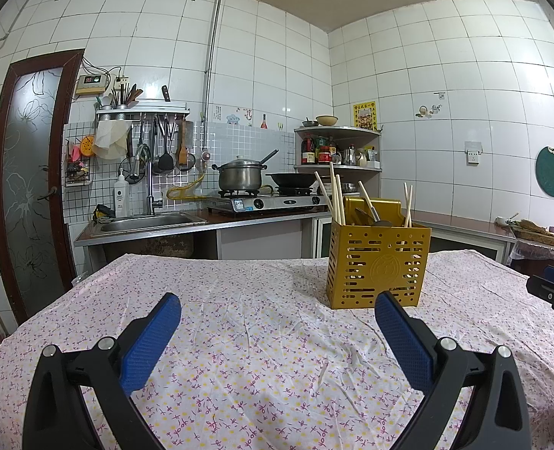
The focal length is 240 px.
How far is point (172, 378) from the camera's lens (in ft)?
0.577

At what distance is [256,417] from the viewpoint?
0.146 m

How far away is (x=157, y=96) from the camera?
119.5 cm

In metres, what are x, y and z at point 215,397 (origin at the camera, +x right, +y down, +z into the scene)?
(-0.055, 0.154, 0.163)

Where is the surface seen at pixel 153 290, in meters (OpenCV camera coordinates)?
(-0.210, 0.112, 0.353)

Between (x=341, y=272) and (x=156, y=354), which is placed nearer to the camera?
(x=156, y=354)

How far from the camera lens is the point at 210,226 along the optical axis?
3.138 feet

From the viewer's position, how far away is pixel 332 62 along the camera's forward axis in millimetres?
2053

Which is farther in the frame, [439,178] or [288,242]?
[439,178]

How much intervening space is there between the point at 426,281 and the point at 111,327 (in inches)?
21.89

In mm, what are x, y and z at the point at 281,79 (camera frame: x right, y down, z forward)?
(37, -1251, 1745)

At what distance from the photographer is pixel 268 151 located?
70.06 inches

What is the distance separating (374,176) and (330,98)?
954mm

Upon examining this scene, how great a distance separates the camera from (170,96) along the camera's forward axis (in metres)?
1.246

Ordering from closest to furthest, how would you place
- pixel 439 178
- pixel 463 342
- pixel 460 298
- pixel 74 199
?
pixel 463 342
pixel 460 298
pixel 74 199
pixel 439 178

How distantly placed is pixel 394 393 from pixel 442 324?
0.524ft

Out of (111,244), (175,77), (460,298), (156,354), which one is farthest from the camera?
(175,77)

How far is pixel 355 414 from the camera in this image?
0.145 metres

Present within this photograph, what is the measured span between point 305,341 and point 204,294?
185 millimetres

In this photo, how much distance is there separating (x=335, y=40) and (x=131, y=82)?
2102mm

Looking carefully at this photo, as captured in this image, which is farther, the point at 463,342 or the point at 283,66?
the point at 283,66

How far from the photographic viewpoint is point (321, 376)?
198 millimetres

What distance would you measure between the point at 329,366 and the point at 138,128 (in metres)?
1.467
